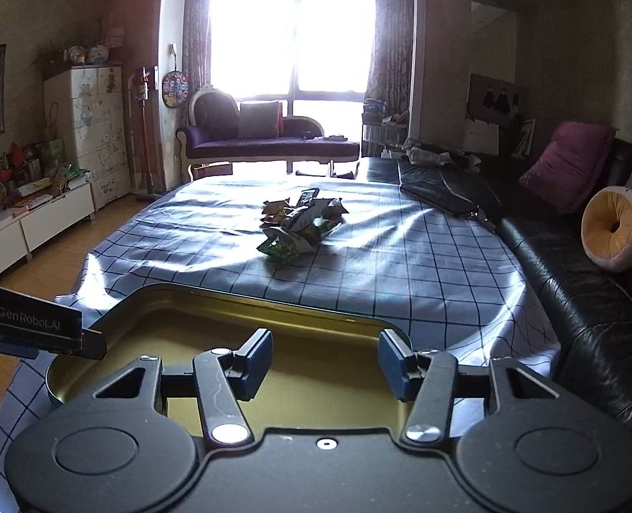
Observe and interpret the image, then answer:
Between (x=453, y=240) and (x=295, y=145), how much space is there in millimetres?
2459

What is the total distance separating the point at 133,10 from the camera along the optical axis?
77.34 inches

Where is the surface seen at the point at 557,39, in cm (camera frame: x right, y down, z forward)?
(177.0, -163.1, 153.6)

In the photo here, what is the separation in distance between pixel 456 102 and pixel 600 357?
6.982 ft

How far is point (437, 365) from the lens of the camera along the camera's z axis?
0.08m

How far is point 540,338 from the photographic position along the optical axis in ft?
0.89

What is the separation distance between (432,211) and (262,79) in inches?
117.84

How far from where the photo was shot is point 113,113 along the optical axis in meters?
2.32

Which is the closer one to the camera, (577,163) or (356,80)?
(577,163)

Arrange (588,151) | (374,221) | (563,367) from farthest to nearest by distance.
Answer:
(588,151) > (563,367) > (374,221)

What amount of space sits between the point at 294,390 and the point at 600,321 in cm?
83.5

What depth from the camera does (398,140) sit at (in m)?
2.57

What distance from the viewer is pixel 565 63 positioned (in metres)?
1.52

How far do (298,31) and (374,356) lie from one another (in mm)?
3263

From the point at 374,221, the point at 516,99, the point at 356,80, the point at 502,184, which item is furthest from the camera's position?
the point at 356,80

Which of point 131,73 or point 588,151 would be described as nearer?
point 588,151

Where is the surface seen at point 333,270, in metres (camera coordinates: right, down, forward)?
(0.022, 0.017, 0.412)

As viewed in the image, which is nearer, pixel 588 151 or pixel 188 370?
pixel 188 370

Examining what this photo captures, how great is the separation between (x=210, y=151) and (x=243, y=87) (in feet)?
2.80

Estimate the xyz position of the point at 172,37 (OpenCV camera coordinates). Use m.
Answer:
(-1.331, -1.998, 2.308)

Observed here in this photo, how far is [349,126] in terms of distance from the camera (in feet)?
10.02

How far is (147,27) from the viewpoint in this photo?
2.06 metres

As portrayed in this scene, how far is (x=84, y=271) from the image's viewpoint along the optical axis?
374 millimetres
